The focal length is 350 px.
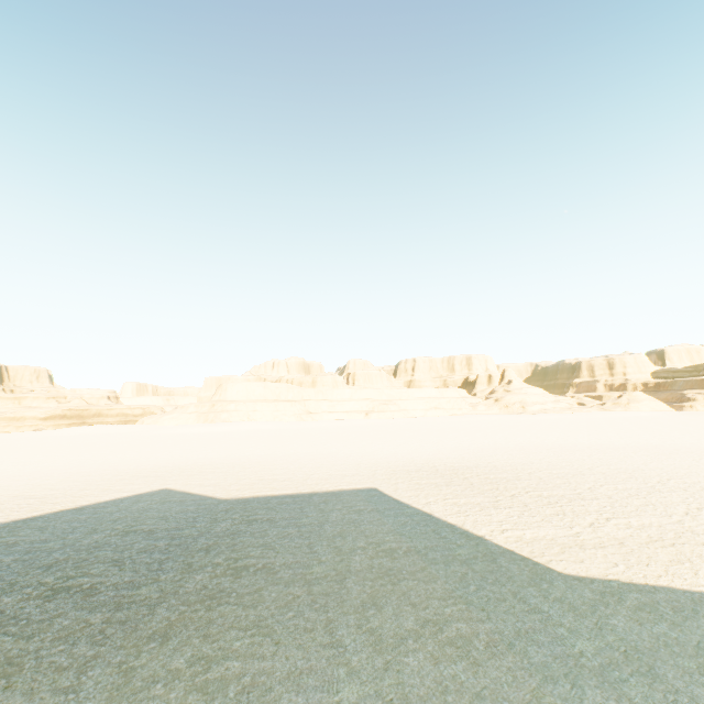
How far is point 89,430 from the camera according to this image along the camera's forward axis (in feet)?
218

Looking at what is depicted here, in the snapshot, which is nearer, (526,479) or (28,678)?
(28,678)

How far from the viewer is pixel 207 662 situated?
5.32 m

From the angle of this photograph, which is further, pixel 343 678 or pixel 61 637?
pixel 61 637

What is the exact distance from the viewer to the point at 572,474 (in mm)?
17906

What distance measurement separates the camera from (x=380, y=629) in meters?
5.99

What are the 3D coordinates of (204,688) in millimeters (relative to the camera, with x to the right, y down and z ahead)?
(-2034, 4621, 4840)

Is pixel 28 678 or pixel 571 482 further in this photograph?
pixel 571 482

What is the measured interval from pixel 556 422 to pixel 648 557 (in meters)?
57.1

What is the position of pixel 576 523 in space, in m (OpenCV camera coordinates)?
(6.95, 5.29, 10.88)

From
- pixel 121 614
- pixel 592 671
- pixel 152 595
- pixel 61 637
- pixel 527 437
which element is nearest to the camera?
pixel 592 671

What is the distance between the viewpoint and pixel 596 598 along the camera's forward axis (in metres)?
6.73

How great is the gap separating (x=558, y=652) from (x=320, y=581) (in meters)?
4.51

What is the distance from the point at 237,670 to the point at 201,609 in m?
2.00

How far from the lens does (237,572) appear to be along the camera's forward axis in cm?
823

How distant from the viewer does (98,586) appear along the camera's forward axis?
7.73 meters

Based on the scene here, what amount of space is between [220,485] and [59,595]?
10347mm

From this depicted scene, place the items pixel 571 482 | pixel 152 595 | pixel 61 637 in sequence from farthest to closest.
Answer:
pixel 571 482
pixel 152 595
pixel 61 637

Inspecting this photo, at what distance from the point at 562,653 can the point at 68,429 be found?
286 ft

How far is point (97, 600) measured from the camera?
7.19m

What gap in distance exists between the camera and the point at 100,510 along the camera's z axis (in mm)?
13695

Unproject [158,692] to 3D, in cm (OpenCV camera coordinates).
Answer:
(-262, 463, 479)

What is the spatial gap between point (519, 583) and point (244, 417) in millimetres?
73283
